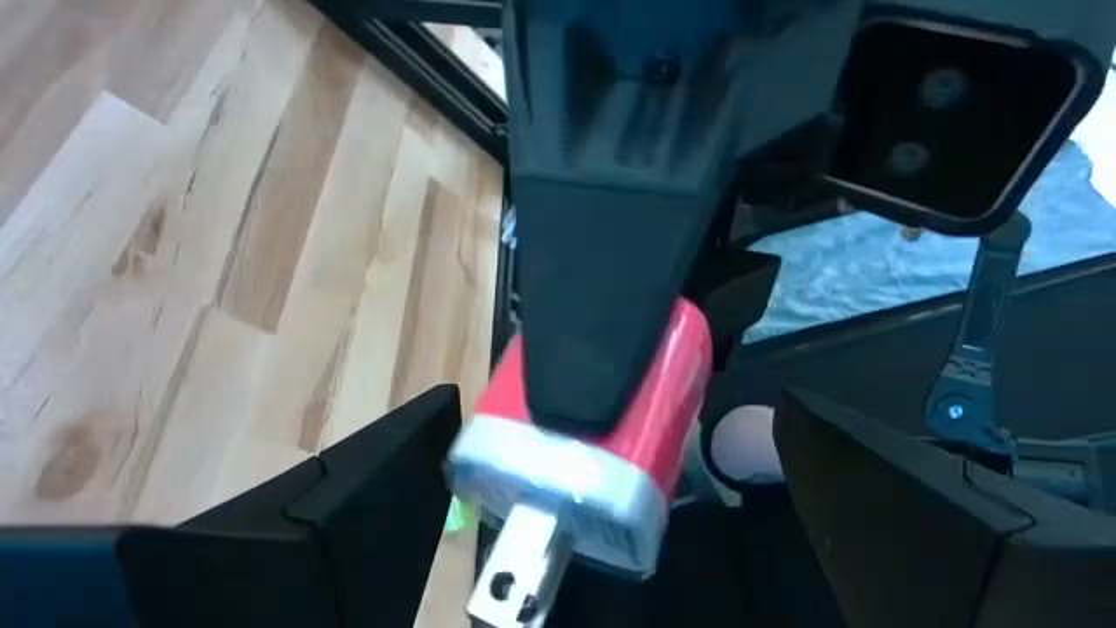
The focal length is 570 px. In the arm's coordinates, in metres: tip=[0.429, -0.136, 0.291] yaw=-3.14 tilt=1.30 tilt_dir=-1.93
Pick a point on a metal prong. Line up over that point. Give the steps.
Metal prong: at (532, 550)
Spot straight below the gripper: (613, 416)
Error right in the picture ≈ -0.018 m
Error up in the picture ≈ -0.031 m
Picture right, in the arm's axes = (cos(yaw), sin(yaw)) = (cos(-3.14), sin(-3.14)) = (-1.000, -0.002)
Picture up, in the arm's axes = (-sin(yaw), cos(yaw)) = (0.002, -1.000)
Move = error right * picture right + error up * picture up = -0.018 * (-1.000, -0.002) + (-0.031) * (0.002, -1.000) = (0.018, 0.031) m
Target = tip + move = (0.429, -0.136) + (0.018, 0.031) = (0.447, -0.105) m
Length of the move = sqrt(0.018^2 + 0.031^2) = 0.036 m
Lined up before the move (within 0.02 m)? 0.036 >= 0.02, so no
